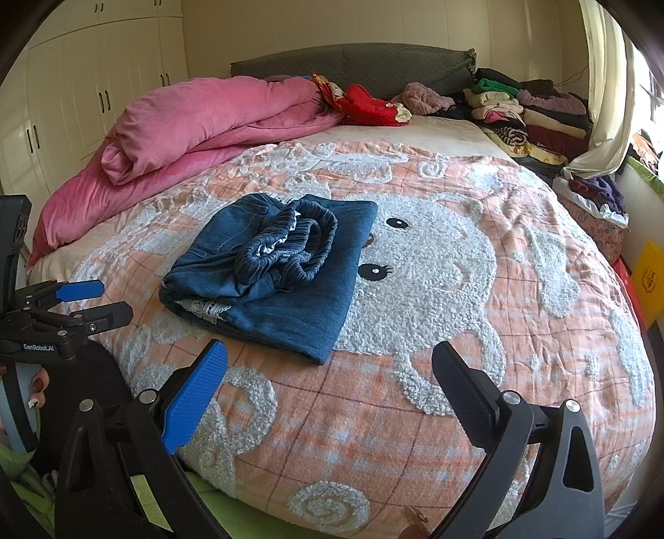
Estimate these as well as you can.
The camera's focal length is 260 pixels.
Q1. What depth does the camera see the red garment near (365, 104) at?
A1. around 91.6 centimetres

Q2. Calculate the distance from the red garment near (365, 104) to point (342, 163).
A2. around 61.2 centimetres

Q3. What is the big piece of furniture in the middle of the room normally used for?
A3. Sleeping or resting

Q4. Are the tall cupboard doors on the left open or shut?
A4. The cupboard doors are shut.

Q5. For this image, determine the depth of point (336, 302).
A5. around 21.4 centimetres

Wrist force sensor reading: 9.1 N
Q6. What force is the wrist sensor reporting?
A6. 9.1 N

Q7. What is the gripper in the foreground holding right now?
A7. Nothing, its jaws are empty

